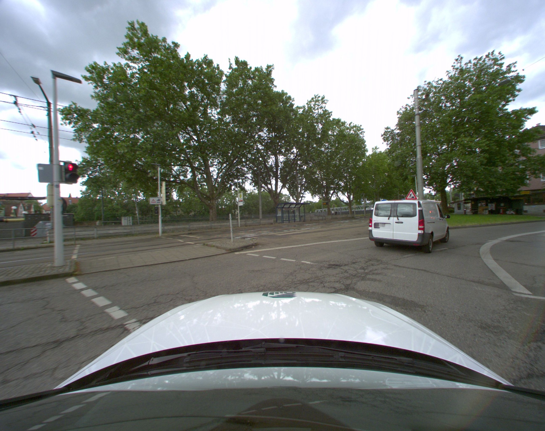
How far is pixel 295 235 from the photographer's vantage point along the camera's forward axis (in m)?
11.7

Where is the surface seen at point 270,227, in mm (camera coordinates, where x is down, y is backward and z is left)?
(1194, -18974, 512)

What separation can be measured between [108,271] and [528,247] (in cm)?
1413

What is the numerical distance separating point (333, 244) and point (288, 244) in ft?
6.29

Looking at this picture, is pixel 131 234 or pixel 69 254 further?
pixel 131 234

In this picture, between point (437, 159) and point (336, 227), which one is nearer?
point (336, 227)

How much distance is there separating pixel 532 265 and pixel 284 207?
23041 mm

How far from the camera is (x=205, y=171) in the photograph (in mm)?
24720

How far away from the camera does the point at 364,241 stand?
931 cm

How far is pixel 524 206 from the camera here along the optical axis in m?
36.7

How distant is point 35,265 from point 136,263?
247cm

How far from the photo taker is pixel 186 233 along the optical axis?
50.3 feet

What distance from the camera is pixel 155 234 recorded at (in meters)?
15.3

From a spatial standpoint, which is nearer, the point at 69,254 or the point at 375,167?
the point at 69,254

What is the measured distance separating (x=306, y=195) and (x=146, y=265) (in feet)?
114

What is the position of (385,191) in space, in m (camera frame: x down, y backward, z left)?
(-7.52, -68.58, -36.60)

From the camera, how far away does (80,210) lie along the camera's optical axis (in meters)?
77.0

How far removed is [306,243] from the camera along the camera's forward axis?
29.6ft

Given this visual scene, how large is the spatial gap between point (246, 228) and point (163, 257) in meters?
12.3

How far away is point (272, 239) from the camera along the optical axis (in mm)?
10249

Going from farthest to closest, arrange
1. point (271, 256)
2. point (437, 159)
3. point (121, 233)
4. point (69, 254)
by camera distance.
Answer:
point (437, 159) > point (121, 233) > point (69, 254) > point (271, 256)

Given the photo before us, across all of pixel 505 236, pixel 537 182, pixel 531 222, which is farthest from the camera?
pixel 537 182

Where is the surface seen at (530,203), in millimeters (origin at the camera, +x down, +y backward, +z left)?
(-1942, -36147, -45117)
